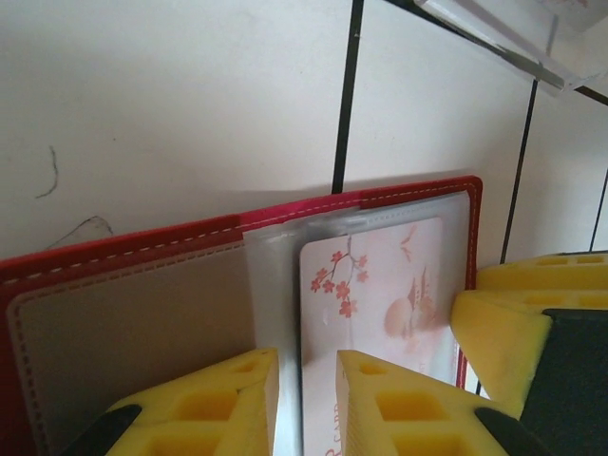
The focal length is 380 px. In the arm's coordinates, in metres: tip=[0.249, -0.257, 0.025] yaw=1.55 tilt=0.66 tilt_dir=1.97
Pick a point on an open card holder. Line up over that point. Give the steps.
Open card holder: pixel (142, 244)
Going straight down, the gripper lands at: (283, 347)
Offset right in the picture ~ -0.034 m
Offset up in the picture ~ 0.034 m
Picture right, in the arm's axes = (cos(yaw), sin(yaw)) = (cos(1.55), sin(1.55)) = (0.021, 1.000)
Picture up, in the arm's axes = (-sin(yaw), cos(yaw)) = (-1.000, 0.021)
Move = offset right * picture right + offset up * picture up = -0.034 * (0.021, 1.000) + 0.034 * (-1.000, 0.021) = (-0.035, -0.033) m
Goal = tip + move = (0.249, -0.257) + (-0.035, -0.033) = (0.214, -0.290) m
Length of the move = sqrt((-0.035)**2 + (-0.033)**2) = 0.048 m
Lined up to begin with (within 0.02 m)? 0.048 >= 0.02, so no
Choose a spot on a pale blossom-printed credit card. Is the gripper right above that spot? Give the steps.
Pale blossom-printed credit card: pixel (380, 285)
Going straight down, the gripper lands at: (283, 347)
Offset right in the picture ~ 0.033 m
Offset up in the picture ~ 0.013 m
Picture right, in the arm's axes = (cos(yaw), sin(yaw)) = (cos(1.55), sin(1.55)) = (0.021, 1.000)
Picture up, in the arm's axes = (-sin(yaw), cos(yaw)) = (-1.000, 0.021)
Move = offset right * picture right + offset up * picture up = 0.033 * (0.021, 1.000) + 0.013 * (-1.000, 0.021) = (-0.012, 0.033) m
Goal = tip + move = (0.249, -0.257) + (-0.012, 0.033) = (0.237, -0.224) m
Length of the move = sqrt((-0.012)**2 + 0.033**2) = 0.035 m
Lined up (within 0.02 m)? 0.035 >= 0.02, so no
